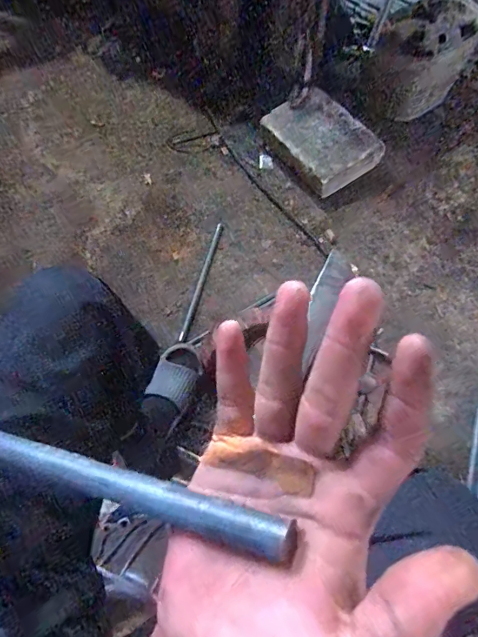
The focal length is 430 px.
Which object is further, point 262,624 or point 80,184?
point 80,184

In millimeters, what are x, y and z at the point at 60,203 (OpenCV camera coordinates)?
(-473, -307, 1135)

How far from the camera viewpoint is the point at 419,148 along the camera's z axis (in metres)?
1.192

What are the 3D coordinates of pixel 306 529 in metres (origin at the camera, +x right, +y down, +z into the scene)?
(0.027, 0.085, 0.173)

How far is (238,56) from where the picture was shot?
120.8 cm

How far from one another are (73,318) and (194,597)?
0.706 m

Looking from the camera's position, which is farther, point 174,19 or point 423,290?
point 174,19

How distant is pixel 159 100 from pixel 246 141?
11.83 inches

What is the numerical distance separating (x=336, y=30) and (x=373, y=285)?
1.234m

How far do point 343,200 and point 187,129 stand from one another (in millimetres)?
507

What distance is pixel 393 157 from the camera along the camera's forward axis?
117.2 centimetres

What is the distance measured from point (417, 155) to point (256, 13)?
1.900 ft

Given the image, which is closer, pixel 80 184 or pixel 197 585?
pixel 197 585

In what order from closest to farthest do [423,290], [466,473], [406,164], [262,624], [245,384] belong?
1. [262,624]
2. [245,384]
3. [466,473]
4. [423,290]
5. [406,164]

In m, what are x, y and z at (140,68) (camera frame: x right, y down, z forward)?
(-0.285, -0.725, 1.241)

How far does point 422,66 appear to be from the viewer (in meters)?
1.085

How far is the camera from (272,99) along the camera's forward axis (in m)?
1.198

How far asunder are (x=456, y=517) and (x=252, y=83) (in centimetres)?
118.6

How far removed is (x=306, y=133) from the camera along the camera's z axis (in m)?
1.116

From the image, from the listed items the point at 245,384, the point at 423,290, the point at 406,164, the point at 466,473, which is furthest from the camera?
the point at 406,164

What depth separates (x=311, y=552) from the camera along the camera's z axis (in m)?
0.168

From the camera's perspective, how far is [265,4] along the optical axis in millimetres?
1135

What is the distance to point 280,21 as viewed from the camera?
1.137 metres
